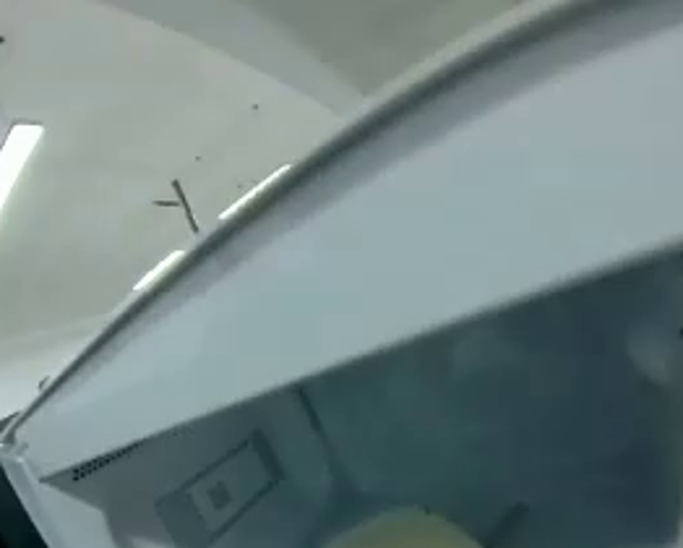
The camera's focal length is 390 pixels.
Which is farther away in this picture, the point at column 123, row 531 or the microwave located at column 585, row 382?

microwave located at column 585, row 382

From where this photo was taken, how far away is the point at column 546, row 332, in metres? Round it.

0.29

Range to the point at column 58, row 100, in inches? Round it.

108

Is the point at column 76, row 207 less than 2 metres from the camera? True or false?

false

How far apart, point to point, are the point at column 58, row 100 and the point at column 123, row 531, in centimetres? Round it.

365

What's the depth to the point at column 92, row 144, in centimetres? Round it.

330

